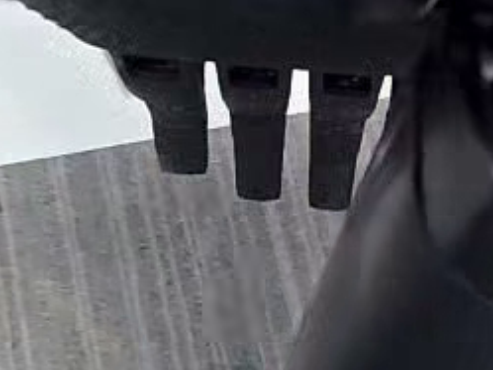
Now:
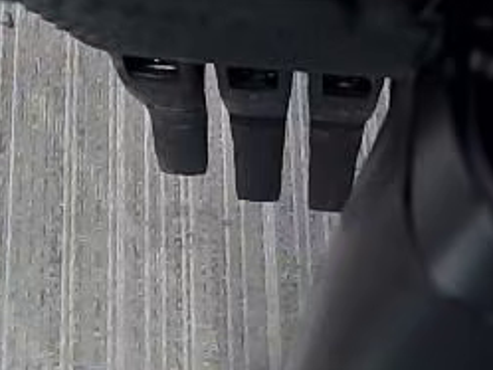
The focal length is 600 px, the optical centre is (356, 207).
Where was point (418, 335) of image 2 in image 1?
on the gripper
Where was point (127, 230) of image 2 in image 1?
out of view
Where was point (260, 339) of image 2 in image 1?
out of view
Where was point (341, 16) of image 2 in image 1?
on the gripper
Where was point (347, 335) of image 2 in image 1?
on the gripper
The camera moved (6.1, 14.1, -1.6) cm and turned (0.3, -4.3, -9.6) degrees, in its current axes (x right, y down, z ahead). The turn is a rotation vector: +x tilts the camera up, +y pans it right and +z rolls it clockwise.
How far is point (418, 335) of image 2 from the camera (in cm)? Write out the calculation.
In image 1: it moves with the camera, so can't triangulate
Estimated depth ≈ 6.0 cm
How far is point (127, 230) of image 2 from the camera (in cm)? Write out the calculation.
In image 1: out of view, so can't triangulate
Estimated depth ≈ 61.1 cm
